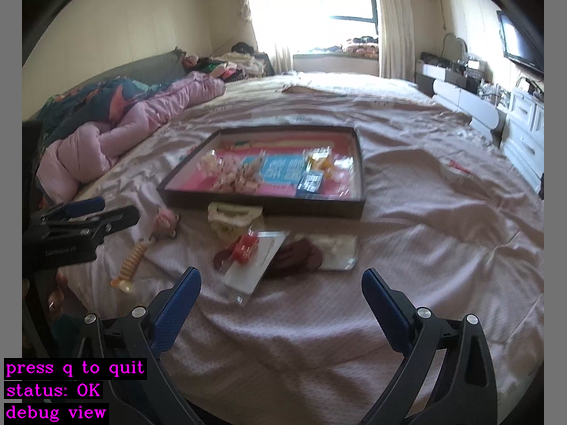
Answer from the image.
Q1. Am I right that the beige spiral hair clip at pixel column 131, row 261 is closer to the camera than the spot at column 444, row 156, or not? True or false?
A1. True.

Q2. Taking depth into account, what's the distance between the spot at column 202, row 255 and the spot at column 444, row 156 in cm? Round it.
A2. 46

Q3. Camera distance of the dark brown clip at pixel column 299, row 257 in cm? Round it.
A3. 17

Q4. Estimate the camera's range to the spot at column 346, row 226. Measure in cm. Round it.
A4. 22

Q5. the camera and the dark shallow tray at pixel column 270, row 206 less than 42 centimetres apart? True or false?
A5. True.

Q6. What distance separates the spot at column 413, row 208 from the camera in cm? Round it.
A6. 22

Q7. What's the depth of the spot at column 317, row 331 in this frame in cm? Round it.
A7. 13

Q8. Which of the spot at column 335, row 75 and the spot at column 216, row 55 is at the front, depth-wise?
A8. spot at column 335, row 75

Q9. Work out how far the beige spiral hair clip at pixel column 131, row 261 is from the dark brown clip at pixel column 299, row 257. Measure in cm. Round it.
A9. 21

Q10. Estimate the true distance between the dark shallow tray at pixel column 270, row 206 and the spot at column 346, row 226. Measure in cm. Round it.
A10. 9

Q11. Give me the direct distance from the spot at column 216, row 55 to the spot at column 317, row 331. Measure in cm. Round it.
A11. 324

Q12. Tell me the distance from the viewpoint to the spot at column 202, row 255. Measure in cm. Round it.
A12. 21

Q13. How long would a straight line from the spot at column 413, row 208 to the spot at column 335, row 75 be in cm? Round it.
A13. 148

